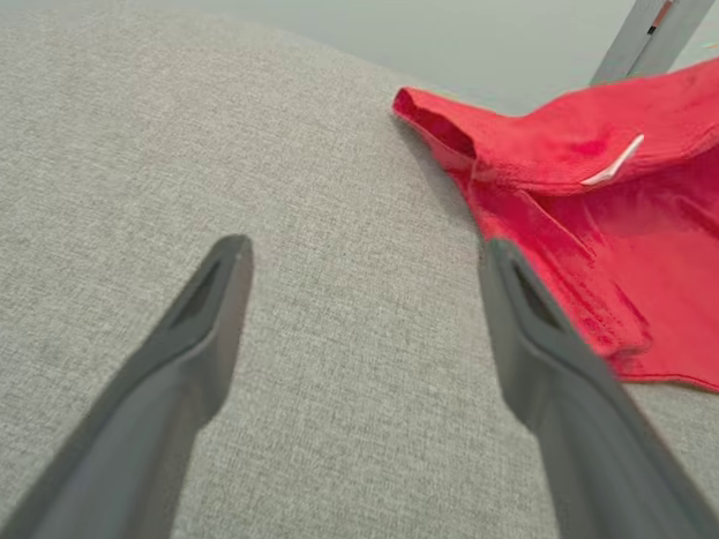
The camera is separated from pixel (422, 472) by 19.3 cm.
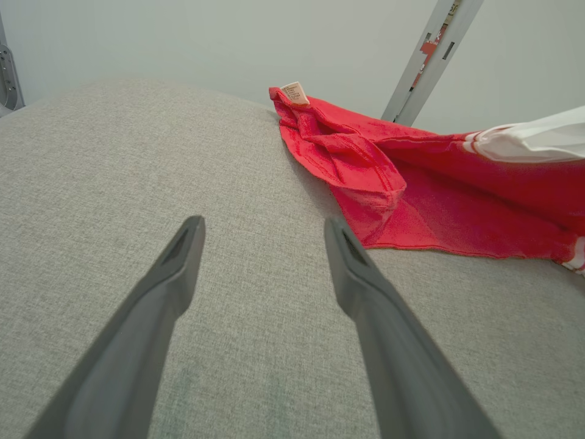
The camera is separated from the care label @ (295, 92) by 35.4 cm.
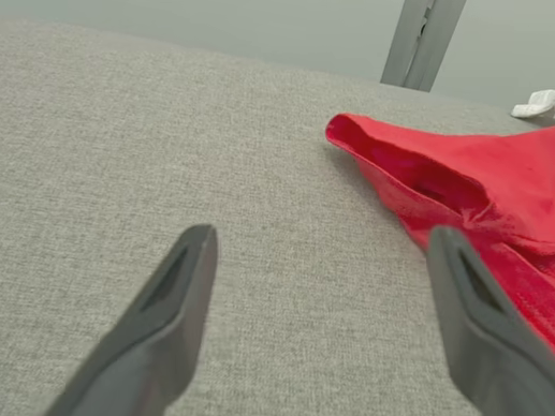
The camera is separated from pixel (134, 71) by 34.3 cm.
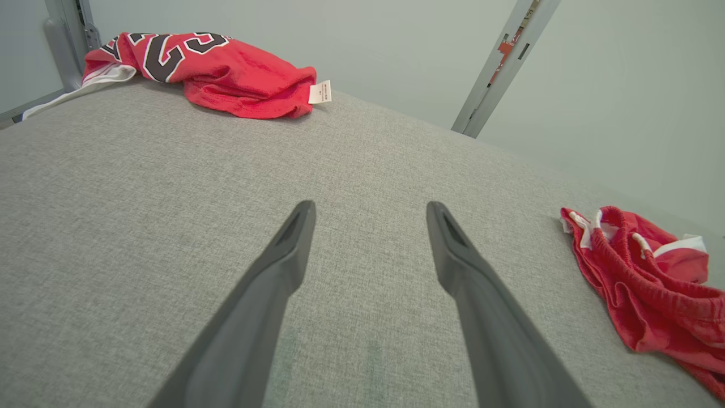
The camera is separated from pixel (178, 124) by 25.1 cm.
